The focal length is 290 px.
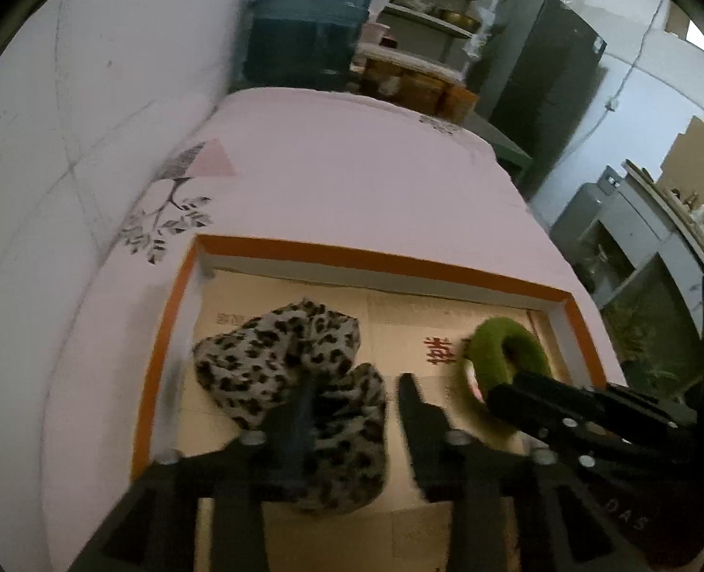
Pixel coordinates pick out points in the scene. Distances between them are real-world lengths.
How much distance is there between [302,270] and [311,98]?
16.28 inches

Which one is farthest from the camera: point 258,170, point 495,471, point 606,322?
point 606,322

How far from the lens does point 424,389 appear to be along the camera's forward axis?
0.514 ft

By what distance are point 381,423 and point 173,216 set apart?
0.216 meters

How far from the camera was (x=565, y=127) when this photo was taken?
4.481ft

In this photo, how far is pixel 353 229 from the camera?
238mm

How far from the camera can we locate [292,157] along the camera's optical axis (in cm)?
29.7

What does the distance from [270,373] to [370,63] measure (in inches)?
28.25

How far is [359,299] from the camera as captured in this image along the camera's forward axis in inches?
7.29

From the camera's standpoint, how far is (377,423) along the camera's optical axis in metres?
0.107

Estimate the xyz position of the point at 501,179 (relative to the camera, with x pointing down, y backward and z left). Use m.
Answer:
(-0.188, -0.434, -0.256)

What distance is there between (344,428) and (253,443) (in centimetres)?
4.2

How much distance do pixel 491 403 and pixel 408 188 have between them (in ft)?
0.799

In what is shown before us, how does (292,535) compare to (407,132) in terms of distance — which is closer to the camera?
(292,535)

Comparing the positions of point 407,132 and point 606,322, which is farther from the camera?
point 606,322

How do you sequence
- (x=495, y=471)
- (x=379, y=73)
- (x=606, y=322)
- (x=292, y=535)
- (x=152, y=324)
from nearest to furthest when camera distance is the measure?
(x=495, y=471)
(x=292, y=535)
(x=152, y=324)
(x=379, y=73)
(x=606, y=322)

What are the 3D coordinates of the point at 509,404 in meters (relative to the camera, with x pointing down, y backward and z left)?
(0.058, -0.123, -0.079)

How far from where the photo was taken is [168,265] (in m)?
0.172

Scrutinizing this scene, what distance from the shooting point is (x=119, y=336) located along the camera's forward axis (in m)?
0.133

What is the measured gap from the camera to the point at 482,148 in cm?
50.0

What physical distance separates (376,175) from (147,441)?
312 millimetres

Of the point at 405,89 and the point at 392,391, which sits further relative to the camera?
the point at 405,89

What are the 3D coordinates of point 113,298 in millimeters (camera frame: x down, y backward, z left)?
(5, -147, 159)
